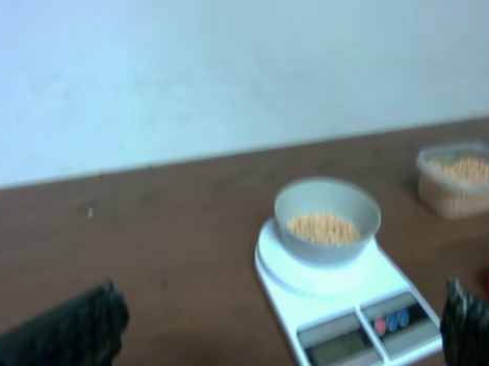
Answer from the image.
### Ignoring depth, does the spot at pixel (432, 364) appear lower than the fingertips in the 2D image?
yes

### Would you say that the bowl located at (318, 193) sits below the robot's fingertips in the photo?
no

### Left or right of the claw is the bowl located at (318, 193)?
right

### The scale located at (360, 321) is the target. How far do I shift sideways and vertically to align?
right: 7.3 centimetres / down: 19.4 centimetres

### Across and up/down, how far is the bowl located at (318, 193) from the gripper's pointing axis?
right: 4.1 centimetres / down: 12.4 centimetres

